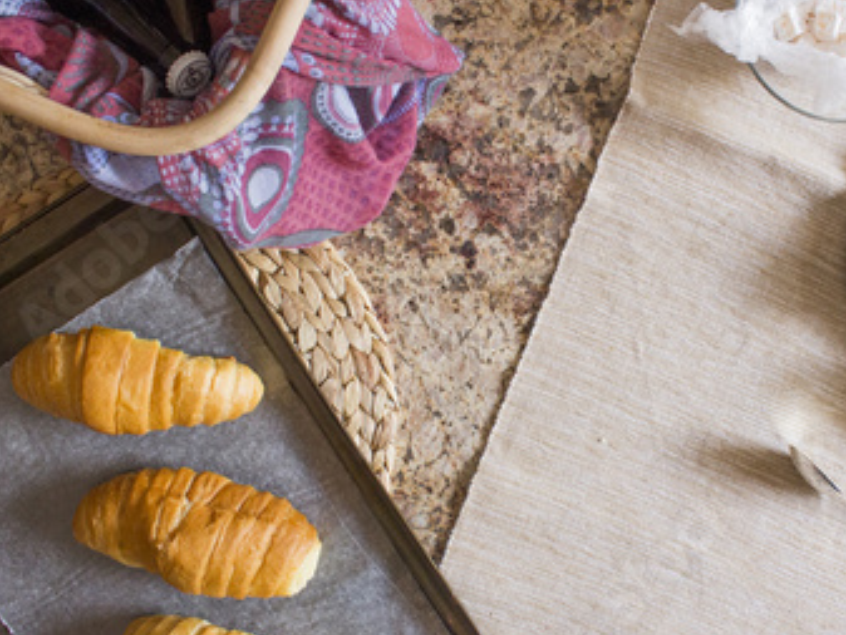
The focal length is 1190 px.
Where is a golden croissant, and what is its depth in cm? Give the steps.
Pixel: (131, 382)
Edges: (13, 370), (262, 395)
Span in the image = sqrt((262 - 13)^2 + (395 - 370)^2) = 250 px
Actual span ≈ 15.6 cm
Distance = focal length * actual span / span in the image = 1190 * 15.6 / 250 = 74.3 cm
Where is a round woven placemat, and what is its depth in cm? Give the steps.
Pixel: (292, 304)
Edges: (1, 204), (392, 375)
Span in the image = sqrt((392 - 1)^2 + (375 - 204)^2) = 427 px
Actual span ≈ 28.2 cm
Distance = focal length * actual span / span in the image = 1190 * 28.2 / 427 = 78.6 cm
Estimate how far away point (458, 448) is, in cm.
83.2
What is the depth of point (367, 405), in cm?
78.6
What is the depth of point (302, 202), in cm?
74.5
